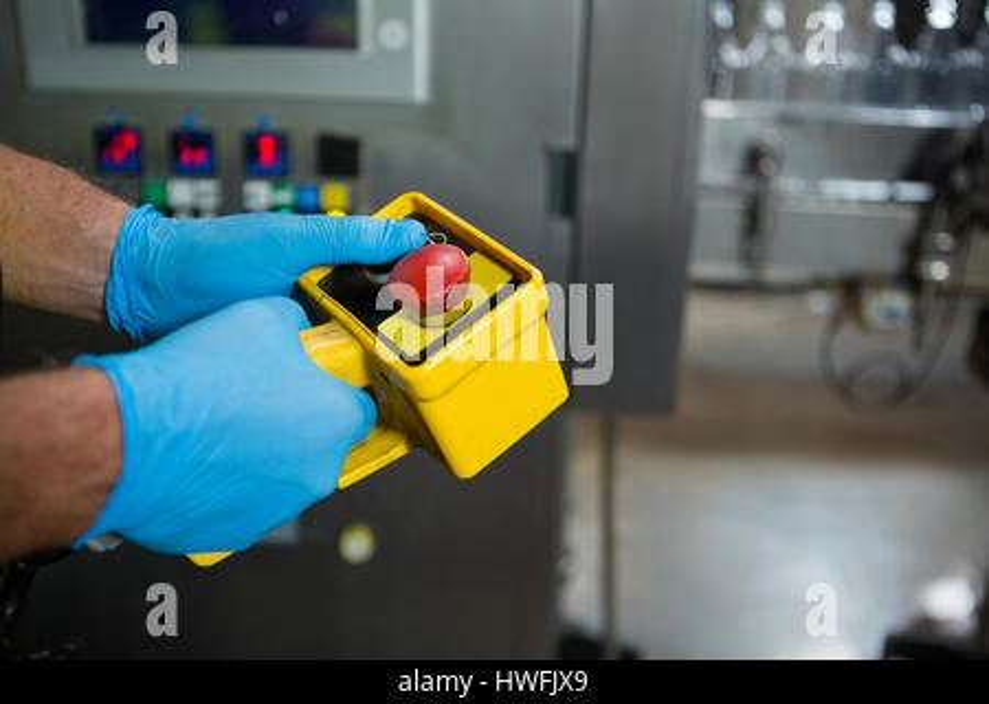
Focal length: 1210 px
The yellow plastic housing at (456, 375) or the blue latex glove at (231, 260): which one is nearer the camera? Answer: yellow plastic housing
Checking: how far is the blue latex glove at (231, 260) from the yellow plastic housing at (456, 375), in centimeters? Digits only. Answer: 17
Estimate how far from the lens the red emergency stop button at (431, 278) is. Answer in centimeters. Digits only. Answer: 57
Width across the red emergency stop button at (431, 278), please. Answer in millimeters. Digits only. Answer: 40
